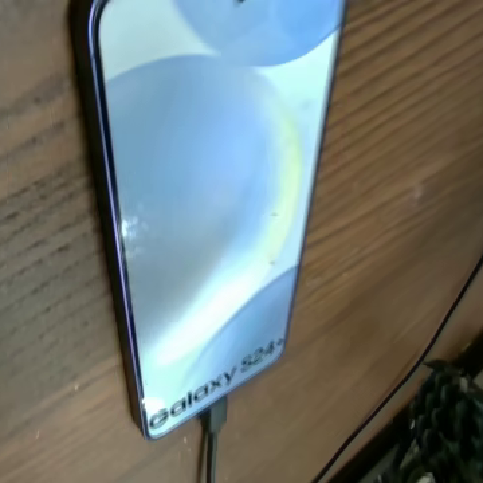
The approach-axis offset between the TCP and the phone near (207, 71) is 3.8 centimetres.
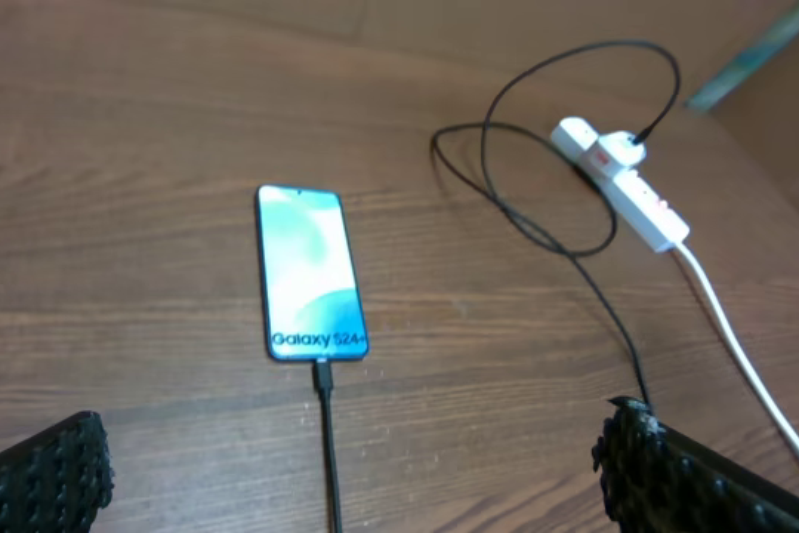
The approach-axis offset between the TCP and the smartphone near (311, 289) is 25.3 centimetres.
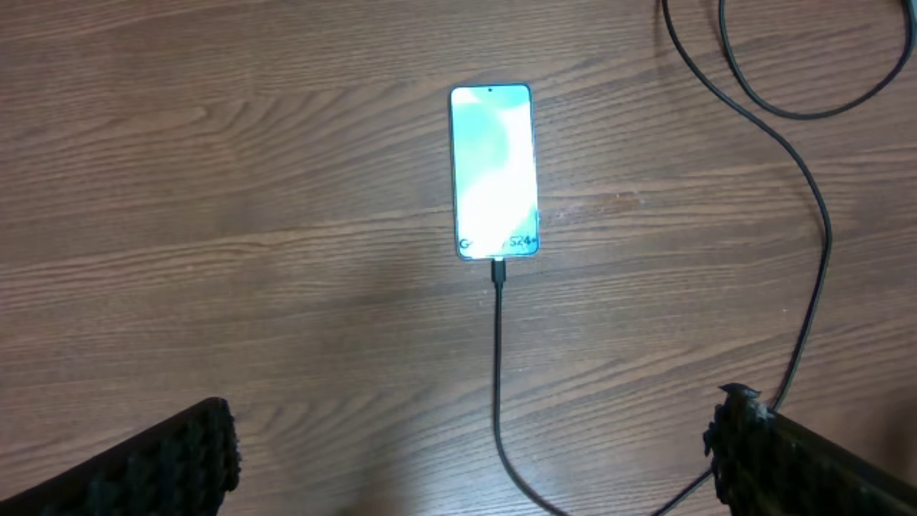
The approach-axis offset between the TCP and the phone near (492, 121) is 36.5 centimetres.
